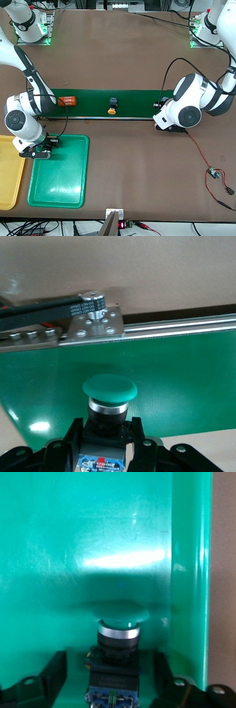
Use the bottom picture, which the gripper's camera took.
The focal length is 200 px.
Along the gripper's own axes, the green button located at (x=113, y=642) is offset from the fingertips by 0.3 cm to the right, 2.7 cm up and 2.8 cm back.
